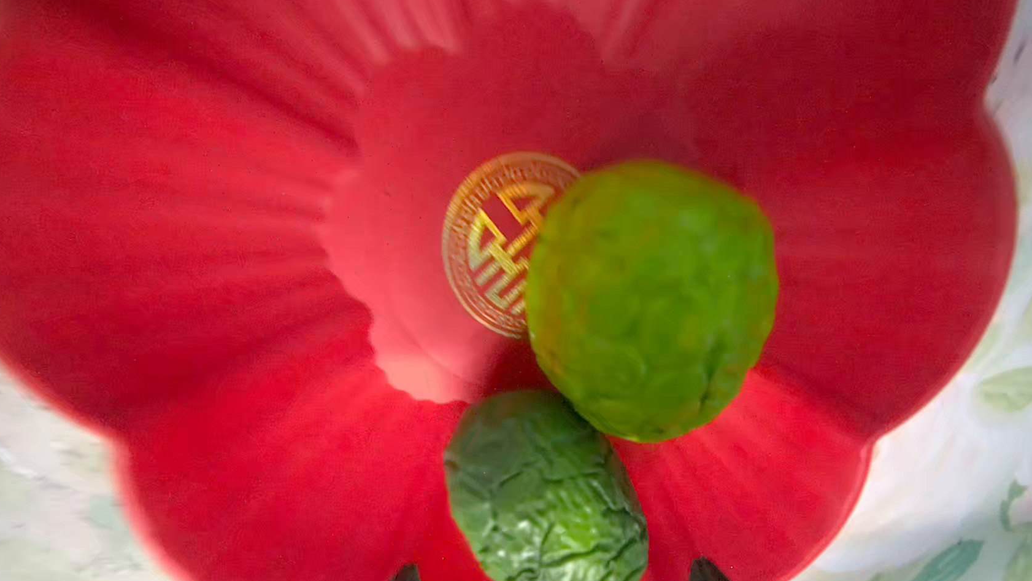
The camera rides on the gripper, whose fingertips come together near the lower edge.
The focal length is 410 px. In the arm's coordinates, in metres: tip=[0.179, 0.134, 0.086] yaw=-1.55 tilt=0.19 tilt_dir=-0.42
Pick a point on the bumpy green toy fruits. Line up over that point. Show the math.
Bumpy green toy fruits: at (650, 299)
Going straight down, the gripper lands at: (543, 535)
Gap right in the picture ≈ 0.025 m
Gap up in the picture ≈ 0.056 m
Picture right, in the arm's axes = (cos(yaw), sin(yaw)) = (cos(-1.55), sin(-1.55)) = (0.021, -1.000)
Picture up, in the arm's axes = (-sin(yaw), cos(yaw)) = (1.000, 0.021)
Move = gap right × picture right + gap up × picture up = 0.025 × (0.021, -1.000) + 0.056 × (1.000, 0.021) = (0.057, -0.024) m
Goal = tip + move = (0.179, 0.134) + (0.057, -0.024) = (0.236, 0.110) m
Distance to move = √(0.057² + (-0.024)²) = 0.062 m
Lined up already (within 0.02 m)? 0.062 ≥ 0.02, so no
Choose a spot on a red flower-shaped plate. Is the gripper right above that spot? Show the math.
Red flower-shaped plate: at (207, 280)
Going straight down, the gripper lands at: (543, 535)
Gap right in the picture ≈ -0.095 m
Gap up in the picture ≈ 0.057 m
Picture right, in the arm's axes = (cos(yaw), sin(yaw)) = (cos(-1.55), sin(-1.55)) = (0.021, -1.000)
Picture up, in the arm's axes = (-sin(yaw), cos(yaw)) = (1.000, 0.021)
Move = gap right × picture right + gap up × picture up = -0.095 × (0.021, -1.000) + 0.057 × (1.000, 0.021) = (0.055, 0.096) m
Goal = tip + move = (0.179, 0.134) + (0.055, 0.096) = (0.234, 0.230) m
Distance to move = √(0.055² + 0.096²) = 0.111 m
Lined up (within 0.02 m)? 0.111 ≥ 0.02, so no
